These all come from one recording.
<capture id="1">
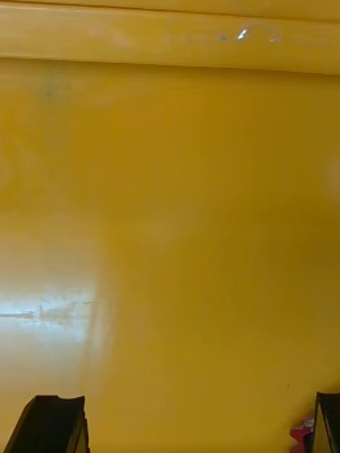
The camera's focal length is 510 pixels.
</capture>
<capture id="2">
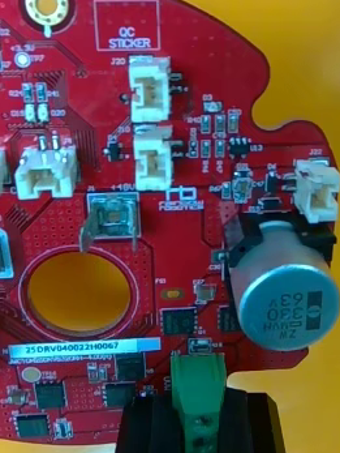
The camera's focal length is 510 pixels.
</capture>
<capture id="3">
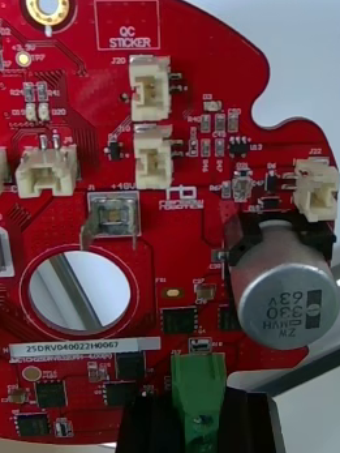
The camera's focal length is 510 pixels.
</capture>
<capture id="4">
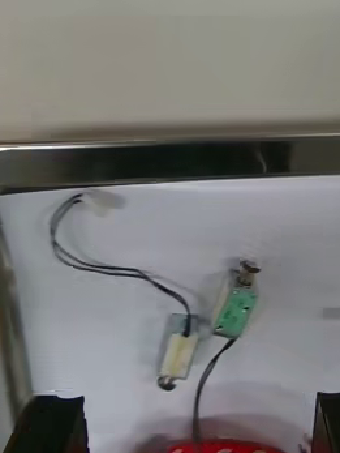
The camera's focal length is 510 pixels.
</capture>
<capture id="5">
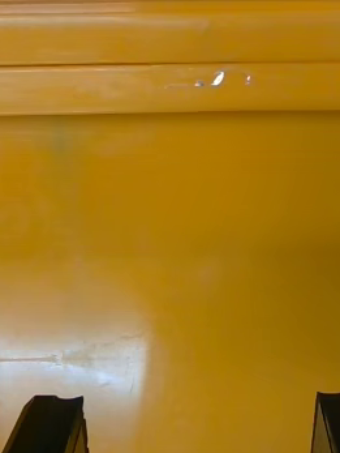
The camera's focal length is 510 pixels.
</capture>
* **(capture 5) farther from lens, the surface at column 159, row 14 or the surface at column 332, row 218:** The surface at column 332, row 218.
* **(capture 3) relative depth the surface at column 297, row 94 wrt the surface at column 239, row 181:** 10 centimetres.
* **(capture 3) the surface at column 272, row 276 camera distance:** 8 centimetres.
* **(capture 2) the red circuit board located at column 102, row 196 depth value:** 9 centimetres.
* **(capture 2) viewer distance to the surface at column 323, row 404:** 14 centimetres.
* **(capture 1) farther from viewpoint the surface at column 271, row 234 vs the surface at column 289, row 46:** The surface at column 271, row 234.
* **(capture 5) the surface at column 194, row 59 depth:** 15 centimetres.
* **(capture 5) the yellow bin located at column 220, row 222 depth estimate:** 24 centimetres.
